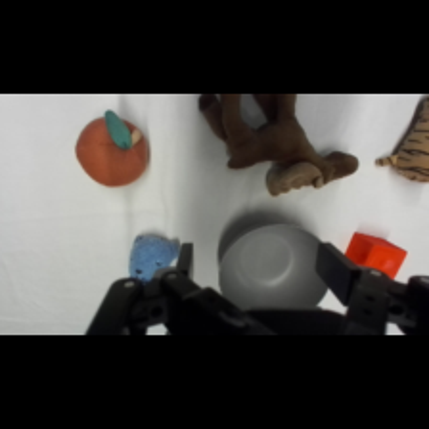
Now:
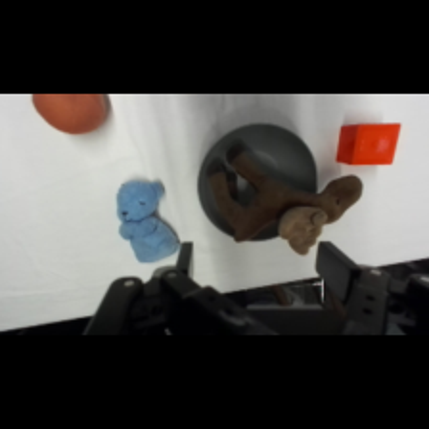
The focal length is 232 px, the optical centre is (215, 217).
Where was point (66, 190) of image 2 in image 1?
[75, 227]
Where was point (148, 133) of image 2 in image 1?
[180, 194]
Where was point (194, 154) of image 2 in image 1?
[219, 223]
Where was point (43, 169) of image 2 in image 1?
[55, 201]
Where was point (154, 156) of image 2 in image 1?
[179, 216]
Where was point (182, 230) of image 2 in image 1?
hidden
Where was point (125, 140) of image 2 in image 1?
[154, 195]
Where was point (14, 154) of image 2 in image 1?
[26, 179]
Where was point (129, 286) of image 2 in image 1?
on the gripper
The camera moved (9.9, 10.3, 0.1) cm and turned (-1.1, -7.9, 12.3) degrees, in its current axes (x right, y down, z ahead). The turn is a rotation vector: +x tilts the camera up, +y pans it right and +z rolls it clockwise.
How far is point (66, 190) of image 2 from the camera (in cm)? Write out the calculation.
In image 1: (75, 227)
Lens distortion: small
With the camera's turn undone = (75, 227) rotated by (1.1, 7.9, -12.3) degrees = (120, 246)
Shift in y = 246 − 190 = 56 px
Pixels from centre = 246 − 217 = 29 px
Depth = (focal length × move down − pixels from centre × move ahead) ÷ shift = (232 × 10.3 − 29 × 0.1) ÷ 56 = (2389.6 − 2.9) ÷ 56 = 2386.7 ÷ 56 = 42.6 cm
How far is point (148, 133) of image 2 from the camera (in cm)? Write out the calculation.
In image 1: (180, 194)
Lens distortion: small
With the camera's turn undone = (180, 194) rotated by (1.1, 7.9, -12.3) degrees = (207, 194)
Shift in y = 194 − 133 = 61 px
Pixels from centre = 194 − 217 = -23 px
Depth = (focal length × move down − pixels from centre × move ahead) ÷ shift = (232 × 10.3 − (-23) × 0.1) ÷ 61 = (2389.6 − (-2.3)) ÷ 61 = 2391.9 ÷ 61 = 39.2 cm
